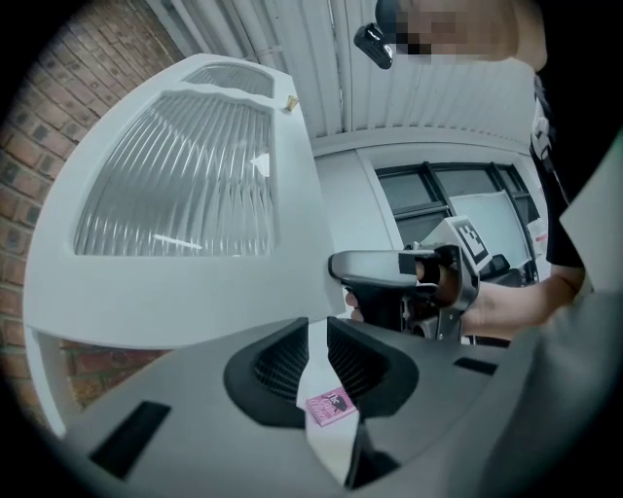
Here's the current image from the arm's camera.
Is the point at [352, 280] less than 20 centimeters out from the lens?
yes

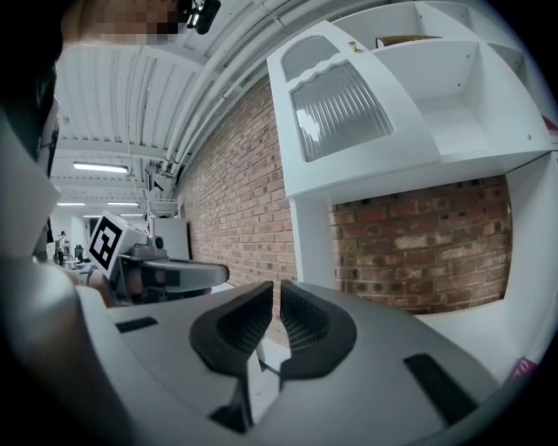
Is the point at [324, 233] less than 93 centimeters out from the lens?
yes

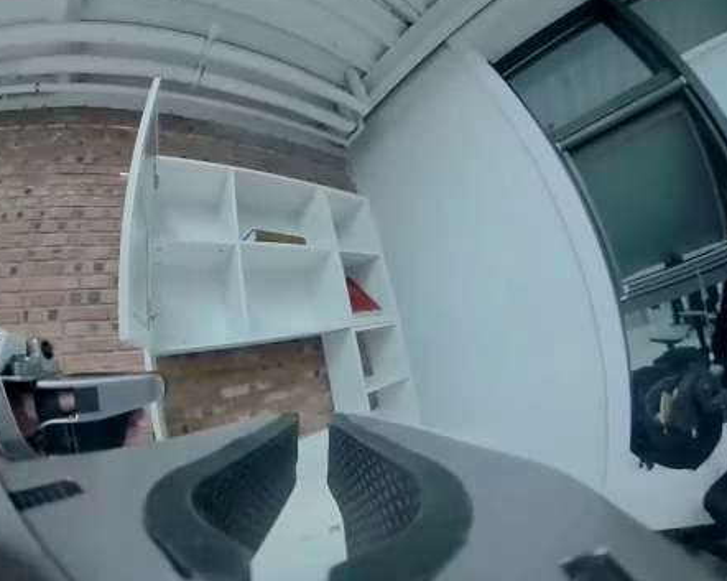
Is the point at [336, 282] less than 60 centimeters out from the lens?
no

